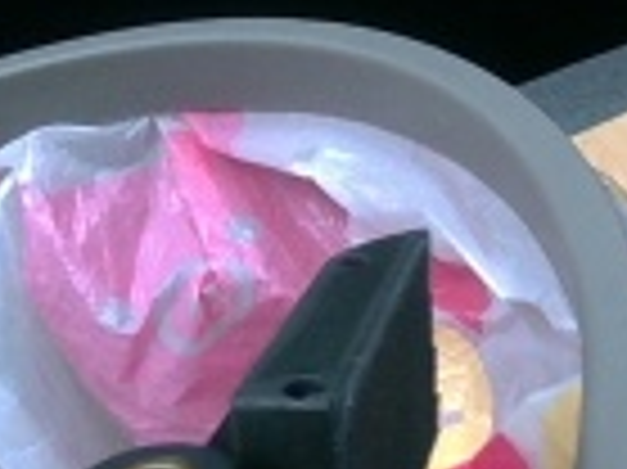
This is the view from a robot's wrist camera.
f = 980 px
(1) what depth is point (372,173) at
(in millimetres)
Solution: 173 mm
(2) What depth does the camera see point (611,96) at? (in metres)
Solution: 1.463 m
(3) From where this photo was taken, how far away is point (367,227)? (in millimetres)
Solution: 176 mm
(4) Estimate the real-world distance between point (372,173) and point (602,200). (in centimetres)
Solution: 5.5 cm
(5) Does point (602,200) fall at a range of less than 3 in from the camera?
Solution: nope
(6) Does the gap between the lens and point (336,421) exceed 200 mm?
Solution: nope
